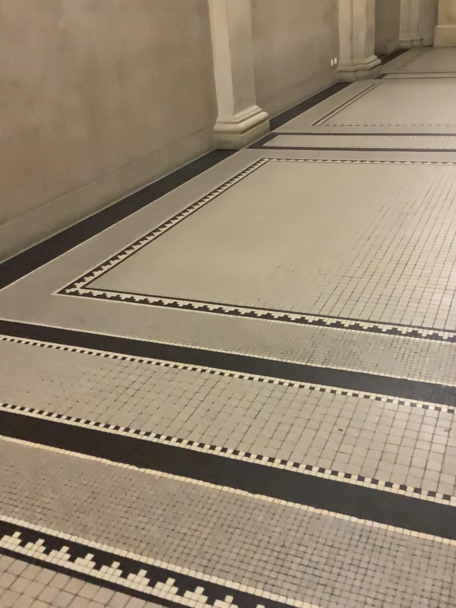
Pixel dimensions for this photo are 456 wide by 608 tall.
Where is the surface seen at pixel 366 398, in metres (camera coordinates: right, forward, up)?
(0.48, 2.28, -0.33)

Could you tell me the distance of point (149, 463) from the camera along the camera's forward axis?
81.3 inches

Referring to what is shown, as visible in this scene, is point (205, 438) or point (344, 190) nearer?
point (205, 438)

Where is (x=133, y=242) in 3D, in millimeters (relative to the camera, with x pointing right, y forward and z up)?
(-560, 3935, 363)

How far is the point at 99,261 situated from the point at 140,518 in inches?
81.7

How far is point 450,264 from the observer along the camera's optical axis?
326 centimetres

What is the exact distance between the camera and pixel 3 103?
11.9 ft

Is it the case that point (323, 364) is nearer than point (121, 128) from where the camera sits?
Yes

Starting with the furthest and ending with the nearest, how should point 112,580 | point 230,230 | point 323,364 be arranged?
point 230,230 → point 323,364 → point 112,580

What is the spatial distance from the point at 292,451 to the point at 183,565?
530 mm

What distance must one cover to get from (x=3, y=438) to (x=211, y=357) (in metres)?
0.82

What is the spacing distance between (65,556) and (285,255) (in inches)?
84.9

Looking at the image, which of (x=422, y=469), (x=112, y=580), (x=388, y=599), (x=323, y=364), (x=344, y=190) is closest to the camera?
(x=388, y=599)

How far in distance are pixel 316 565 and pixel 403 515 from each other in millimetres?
288

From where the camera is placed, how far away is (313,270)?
334cm

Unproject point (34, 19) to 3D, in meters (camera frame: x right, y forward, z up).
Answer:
(-1.11, 3.77, 1.63)

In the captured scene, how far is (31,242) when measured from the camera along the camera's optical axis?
4.00m

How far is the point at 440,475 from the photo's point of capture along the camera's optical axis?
189 centimetres

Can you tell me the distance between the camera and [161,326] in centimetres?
292

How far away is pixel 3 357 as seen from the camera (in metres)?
2.77

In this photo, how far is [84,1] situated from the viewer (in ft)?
13.7

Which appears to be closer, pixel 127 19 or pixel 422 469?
pixel 422 469

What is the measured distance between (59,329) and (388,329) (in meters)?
1.43
